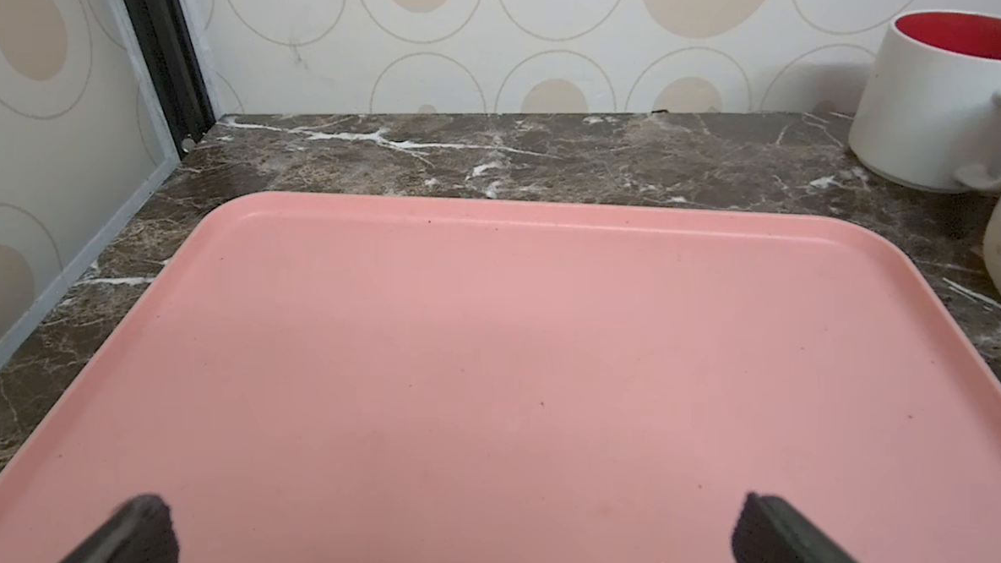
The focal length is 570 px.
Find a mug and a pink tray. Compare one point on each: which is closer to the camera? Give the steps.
Mug: pixel (968, 70), depth ≈ 30.3 cm
Pink tray: pixel (456, 415), depth ≈ 23.7 cm
Depths: 23.7 < 30.3
Answer: pink tray
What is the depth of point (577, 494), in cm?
20.8
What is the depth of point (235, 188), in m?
0.389
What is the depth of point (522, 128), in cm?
43.6
